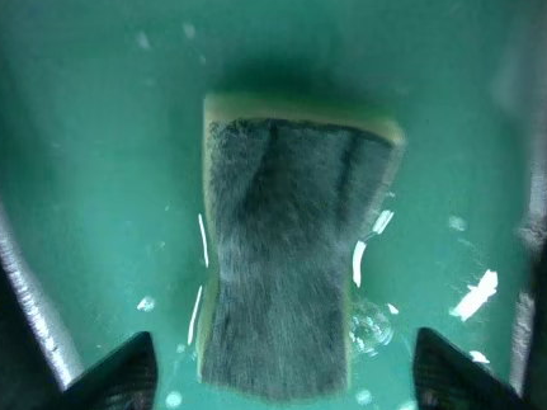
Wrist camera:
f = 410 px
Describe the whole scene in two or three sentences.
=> A sponge with a dark scouring side facing up and a yellowish edge lies on a shiny green surface. Drops of liquid and bright reflections are scattered around it. Two dark gripper tips show at the bottom of the picture, one on each side.
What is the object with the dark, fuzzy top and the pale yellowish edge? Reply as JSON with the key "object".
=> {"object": "sponge"}
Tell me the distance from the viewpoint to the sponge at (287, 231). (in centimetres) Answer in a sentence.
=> The sponge at (287, 231) sits about 11.6 centimetres away.
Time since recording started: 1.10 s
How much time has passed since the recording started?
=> 1.10 s
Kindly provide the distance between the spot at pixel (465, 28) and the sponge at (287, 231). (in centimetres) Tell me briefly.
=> ~7.3 centimetres
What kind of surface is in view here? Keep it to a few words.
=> A shiny, wet green surface
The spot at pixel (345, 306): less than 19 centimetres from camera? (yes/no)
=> Yes
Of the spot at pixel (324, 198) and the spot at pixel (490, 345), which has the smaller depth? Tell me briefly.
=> Going with the spot at pixel (324, 198).
